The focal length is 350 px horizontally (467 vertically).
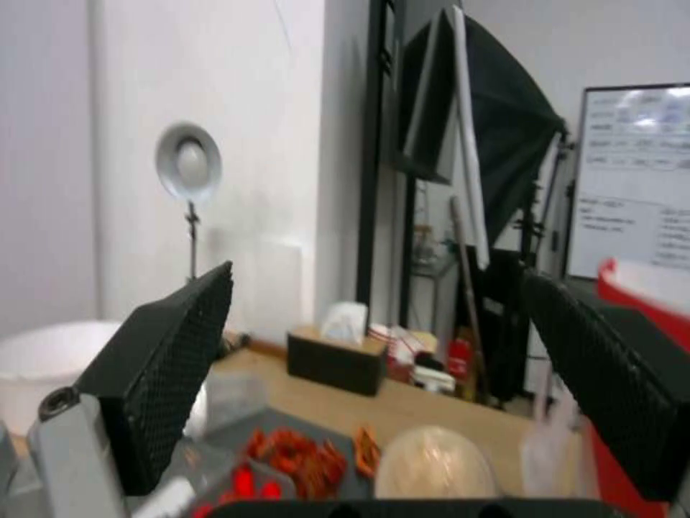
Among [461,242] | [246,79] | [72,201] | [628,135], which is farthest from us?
[461,242]

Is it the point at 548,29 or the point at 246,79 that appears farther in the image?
the point at 548,29

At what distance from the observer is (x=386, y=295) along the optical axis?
4.350 feet

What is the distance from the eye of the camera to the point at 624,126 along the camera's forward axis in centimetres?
208.8

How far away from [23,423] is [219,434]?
1.046 feet

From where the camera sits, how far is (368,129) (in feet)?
3.130

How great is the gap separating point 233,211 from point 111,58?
65.5cm

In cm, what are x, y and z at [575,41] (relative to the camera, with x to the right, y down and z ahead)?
(149.8, -109.1, 228.4)

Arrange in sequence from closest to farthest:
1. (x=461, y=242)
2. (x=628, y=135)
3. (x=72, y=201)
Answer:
(x=72, y=201)
(x=628, y=135)
(x=461, y=242)

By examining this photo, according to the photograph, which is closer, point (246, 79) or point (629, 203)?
point (246, 79)

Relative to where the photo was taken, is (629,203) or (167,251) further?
(629,203)

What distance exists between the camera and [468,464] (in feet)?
1.683

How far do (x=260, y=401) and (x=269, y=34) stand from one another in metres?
0.701

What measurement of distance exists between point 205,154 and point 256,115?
0.933 ft

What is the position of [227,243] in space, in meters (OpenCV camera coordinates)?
(-0.366, -0.041, 1.059)

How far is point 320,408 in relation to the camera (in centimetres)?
74.3

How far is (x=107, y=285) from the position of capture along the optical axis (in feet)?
4.354

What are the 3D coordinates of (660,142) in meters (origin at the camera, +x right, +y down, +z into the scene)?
(1.818, -0.525, 2.025)

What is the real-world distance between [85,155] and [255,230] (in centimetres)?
70.2

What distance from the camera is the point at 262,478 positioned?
51.4cm

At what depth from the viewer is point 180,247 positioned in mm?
1144

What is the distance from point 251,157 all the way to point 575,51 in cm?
234.9

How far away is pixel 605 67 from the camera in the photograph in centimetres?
223.2
